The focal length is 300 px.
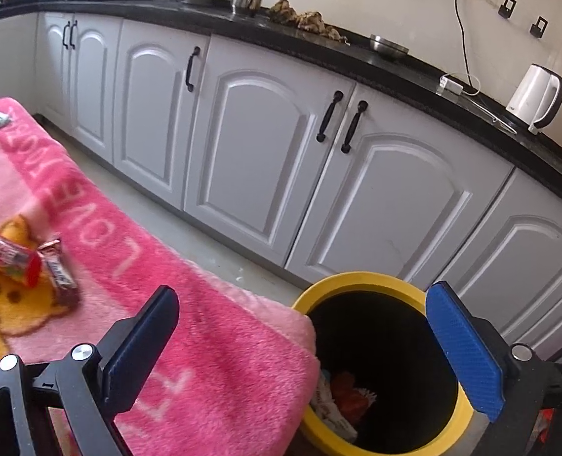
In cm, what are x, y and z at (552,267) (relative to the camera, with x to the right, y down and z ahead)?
(69.9, 11.9, 54.9)

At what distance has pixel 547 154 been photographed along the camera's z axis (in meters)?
0.596

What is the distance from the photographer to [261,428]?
0.191m

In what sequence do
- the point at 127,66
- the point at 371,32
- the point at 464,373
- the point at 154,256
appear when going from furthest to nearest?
the point at 371,32
the point at 127,66
the point at 154,256
the point at 464,373

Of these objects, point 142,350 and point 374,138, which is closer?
point 142,350

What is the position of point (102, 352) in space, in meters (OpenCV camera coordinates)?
(-0.051, 0.036, 0.071)

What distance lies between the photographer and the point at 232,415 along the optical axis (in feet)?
0.626

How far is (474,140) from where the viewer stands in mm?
516

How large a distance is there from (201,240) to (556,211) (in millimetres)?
1100

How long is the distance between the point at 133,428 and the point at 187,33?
0.844 m

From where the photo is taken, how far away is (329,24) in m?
0.951

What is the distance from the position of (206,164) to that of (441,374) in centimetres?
78.8

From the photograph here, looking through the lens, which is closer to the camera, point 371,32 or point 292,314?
point 292,314

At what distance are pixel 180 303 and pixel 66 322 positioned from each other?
0.107m

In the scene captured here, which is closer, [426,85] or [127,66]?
[426,85]

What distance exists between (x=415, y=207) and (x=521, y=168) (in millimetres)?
269

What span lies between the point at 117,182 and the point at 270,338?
1.171 metres

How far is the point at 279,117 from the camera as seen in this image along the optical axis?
27.25 inches

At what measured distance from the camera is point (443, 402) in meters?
0.327

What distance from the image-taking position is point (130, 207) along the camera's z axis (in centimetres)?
108.7

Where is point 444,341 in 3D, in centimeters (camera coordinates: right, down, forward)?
(5.7, 4.2, 9.2)

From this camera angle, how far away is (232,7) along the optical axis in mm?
869

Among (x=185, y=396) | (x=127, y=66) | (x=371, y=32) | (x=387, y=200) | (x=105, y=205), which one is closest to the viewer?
(x=185, y=396)
